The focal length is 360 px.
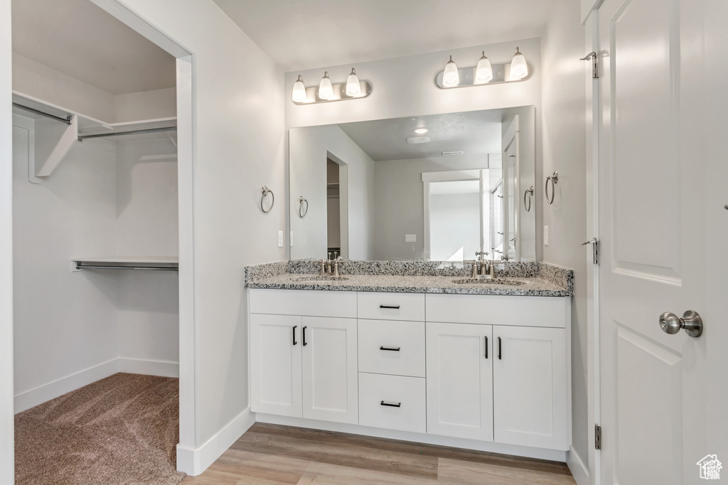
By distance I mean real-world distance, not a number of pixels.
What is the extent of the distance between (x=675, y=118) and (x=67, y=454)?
2.86 m

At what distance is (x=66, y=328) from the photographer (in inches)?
101

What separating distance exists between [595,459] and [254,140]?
2.32m

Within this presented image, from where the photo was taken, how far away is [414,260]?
2.44 m

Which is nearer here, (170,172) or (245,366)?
(245,366)

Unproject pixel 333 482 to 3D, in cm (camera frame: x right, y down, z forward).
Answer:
(-14, 110, 164)

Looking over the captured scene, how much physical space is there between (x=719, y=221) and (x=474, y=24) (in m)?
1.75

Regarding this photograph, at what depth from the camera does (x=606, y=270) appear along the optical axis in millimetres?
1325

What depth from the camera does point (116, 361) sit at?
9.73ft

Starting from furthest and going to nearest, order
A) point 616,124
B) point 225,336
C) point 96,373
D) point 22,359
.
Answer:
point 96,373 → point 22,359 → point 225,336 → point 616,124

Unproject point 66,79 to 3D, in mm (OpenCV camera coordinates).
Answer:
(-2143, -1178, 2578)

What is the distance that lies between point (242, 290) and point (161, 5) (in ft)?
4.67

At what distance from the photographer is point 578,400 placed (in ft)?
5.33

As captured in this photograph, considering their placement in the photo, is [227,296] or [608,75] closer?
[608,75]

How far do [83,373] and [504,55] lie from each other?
3697 millimetres

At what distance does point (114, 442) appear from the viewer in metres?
1.93

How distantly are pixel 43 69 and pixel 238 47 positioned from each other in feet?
4.95

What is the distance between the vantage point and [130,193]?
294cm

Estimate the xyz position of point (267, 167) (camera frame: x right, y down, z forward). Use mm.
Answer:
(-637, -494, 2367)

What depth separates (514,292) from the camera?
1.75m

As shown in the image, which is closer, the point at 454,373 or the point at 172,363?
the point at 454,373

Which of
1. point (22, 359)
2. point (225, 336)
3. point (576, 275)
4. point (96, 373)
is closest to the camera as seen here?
point (576, 275)

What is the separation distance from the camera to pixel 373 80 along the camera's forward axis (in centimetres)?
244
